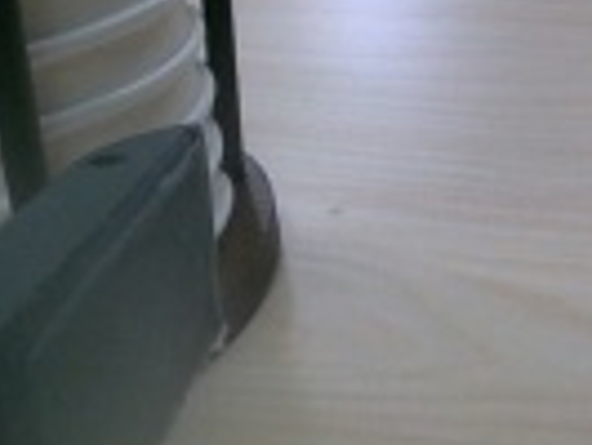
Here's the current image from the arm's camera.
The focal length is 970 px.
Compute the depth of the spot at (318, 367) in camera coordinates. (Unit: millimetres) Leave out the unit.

199

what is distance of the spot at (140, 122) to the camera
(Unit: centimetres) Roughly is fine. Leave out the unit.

19

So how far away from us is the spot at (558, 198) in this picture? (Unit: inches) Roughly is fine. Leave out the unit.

9

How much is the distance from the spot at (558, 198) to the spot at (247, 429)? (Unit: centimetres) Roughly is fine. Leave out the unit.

10

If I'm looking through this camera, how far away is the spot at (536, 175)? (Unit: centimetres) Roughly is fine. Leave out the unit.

24

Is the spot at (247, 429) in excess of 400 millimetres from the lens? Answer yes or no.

no

